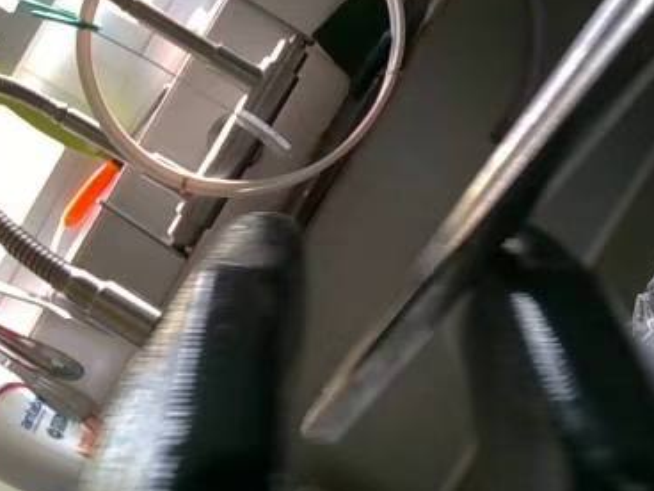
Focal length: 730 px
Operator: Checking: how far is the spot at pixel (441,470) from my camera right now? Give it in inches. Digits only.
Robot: 23.5
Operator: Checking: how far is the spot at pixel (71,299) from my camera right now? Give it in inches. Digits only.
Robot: 14.2
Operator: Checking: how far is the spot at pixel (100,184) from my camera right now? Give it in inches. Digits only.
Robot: 23.7
